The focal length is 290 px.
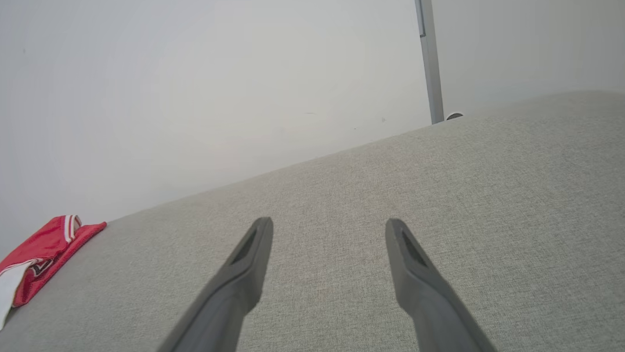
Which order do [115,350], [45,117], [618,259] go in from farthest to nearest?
[45,117]
[115,350]
[618,259]

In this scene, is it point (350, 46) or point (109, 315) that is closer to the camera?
point (109, 315)

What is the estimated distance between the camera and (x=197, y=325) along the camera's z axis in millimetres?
69

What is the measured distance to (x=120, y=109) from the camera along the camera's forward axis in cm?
62.4

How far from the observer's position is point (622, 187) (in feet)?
0.688

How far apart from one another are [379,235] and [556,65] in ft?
1.892

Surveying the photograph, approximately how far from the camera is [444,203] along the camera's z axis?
261mm

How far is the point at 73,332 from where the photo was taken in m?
0.300

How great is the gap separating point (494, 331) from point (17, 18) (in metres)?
0.878

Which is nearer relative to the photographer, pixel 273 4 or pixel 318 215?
pixel 318 215

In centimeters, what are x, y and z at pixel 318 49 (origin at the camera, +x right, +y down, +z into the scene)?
(1.0, -24.1, 54.6)

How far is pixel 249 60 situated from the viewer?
1.845ft

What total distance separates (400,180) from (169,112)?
0.529 meters

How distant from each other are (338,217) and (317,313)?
3.99 inches

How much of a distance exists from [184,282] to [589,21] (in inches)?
30.94

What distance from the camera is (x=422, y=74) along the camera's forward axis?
55.8 cm

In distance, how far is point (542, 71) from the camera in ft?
1.782

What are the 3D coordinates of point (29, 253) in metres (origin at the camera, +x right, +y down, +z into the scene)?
(-0.457, 0.125, 0.462)

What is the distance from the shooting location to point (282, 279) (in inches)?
10.00

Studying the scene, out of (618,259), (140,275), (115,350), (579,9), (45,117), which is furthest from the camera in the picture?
(45,117)

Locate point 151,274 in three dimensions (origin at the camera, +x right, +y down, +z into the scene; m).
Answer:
(-0.184, 0.113, 0.333)

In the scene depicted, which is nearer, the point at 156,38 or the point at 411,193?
the point at 411,193

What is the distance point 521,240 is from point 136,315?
0.350 m
